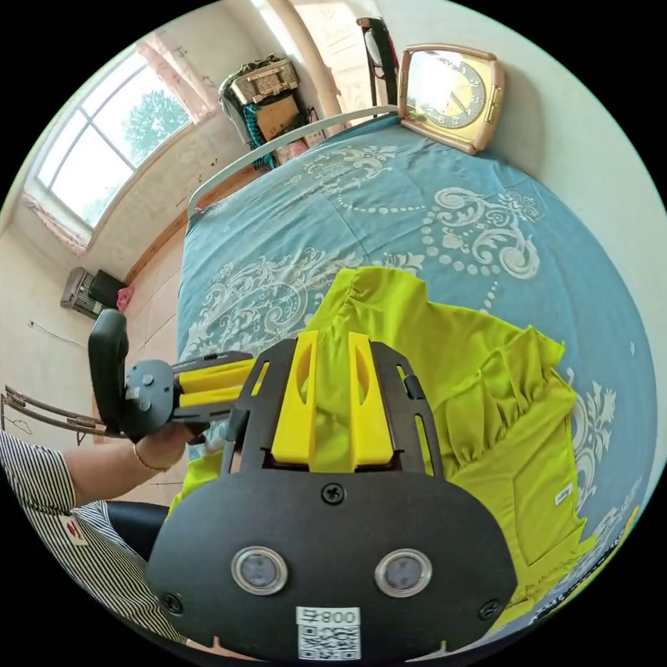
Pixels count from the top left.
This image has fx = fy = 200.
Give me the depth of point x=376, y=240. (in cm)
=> ~36.3 cm
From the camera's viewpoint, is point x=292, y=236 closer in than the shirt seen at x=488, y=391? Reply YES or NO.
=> NO
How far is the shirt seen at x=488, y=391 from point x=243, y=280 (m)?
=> ~0.499 m
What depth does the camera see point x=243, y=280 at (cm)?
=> ~42.7 cm
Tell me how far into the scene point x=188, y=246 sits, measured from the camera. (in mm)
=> ~594 mm
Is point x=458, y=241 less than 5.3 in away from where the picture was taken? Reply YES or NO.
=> NO
